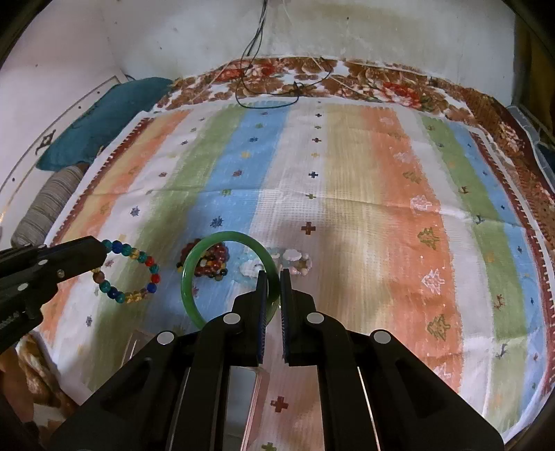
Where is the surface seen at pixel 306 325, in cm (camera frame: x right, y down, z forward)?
(1.1, 3.8, 7.6)

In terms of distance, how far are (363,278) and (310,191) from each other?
0.161m

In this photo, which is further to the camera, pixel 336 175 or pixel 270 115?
pixel 270 115

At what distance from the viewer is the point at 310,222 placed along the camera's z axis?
0.303 m

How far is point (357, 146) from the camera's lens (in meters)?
0.402

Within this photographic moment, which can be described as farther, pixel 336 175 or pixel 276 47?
pixel 276 47

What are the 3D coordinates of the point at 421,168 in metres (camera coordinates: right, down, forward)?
(0.297, -0.120, 0.353)

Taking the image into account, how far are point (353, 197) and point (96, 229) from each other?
52.3 cm

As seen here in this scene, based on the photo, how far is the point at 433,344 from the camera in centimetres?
17.9

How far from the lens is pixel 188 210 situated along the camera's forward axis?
349mm

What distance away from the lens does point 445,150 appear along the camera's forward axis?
38.8cm

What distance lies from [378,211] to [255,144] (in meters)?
0.291

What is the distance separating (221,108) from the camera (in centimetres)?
58.4

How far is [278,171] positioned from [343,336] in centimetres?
33.8

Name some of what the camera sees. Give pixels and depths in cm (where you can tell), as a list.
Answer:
- multicoloured bead bracelet [128,274]
- green bangle [208,274]
- striped cloth [382,208]: 30.4 cm

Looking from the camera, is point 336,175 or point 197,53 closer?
point 336,175

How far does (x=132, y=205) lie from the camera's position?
0.371 metres

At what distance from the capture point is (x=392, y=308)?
0.218m
